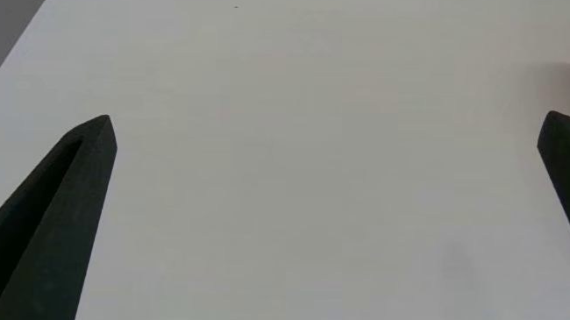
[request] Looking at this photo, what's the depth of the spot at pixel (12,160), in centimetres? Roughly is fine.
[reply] 38
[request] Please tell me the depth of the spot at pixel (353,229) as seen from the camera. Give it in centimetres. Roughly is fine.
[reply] 34
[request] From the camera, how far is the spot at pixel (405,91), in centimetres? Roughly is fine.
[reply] 43
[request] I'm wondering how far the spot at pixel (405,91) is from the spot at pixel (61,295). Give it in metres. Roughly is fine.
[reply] 0.38
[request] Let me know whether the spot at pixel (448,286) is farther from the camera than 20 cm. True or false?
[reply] True
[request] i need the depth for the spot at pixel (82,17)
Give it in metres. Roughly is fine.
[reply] 0.49
